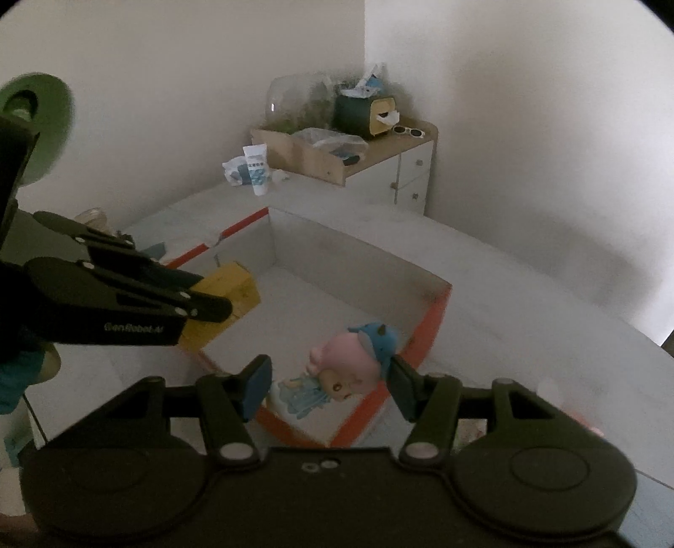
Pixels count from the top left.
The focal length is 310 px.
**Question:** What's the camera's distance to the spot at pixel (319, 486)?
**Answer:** 4.7 centimeters or so.

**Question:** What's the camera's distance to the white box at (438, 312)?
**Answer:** 30.5 centimeters or so.

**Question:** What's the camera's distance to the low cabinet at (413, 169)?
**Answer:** 101.3 centimeters or so.

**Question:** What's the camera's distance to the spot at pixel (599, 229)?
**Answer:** 82.0 centimeters or so.

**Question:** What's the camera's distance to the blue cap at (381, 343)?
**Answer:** 13.7 centimeters or so.

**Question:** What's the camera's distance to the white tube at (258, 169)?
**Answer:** 65.7 centimeters or so.

